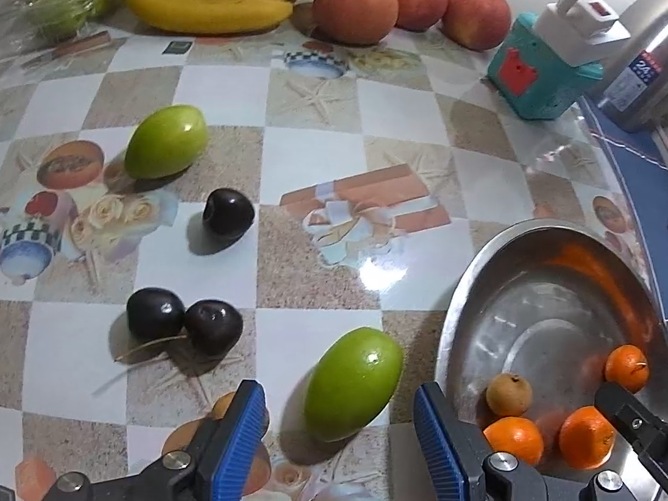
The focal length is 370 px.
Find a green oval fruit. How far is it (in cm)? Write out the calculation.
Pixel: (354, 379)
Opposite edges: (318, 437), (384, 333)
Size in pixels = √((384 - 318)² + (437 - 333)²) = 123 px
Physical size ≈ 5.5 cm
Distance = focal length · physical size / size in pixels = 370 · 5.5 / 123 = 16.5 cm
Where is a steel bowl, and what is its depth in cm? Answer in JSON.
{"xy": [543, 302], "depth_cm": 22.9}
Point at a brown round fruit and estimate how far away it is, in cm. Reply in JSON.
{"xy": [510, 393], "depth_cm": 18.0}
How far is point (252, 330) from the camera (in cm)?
18.6
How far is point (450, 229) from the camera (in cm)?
23.0
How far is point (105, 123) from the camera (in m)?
0.204
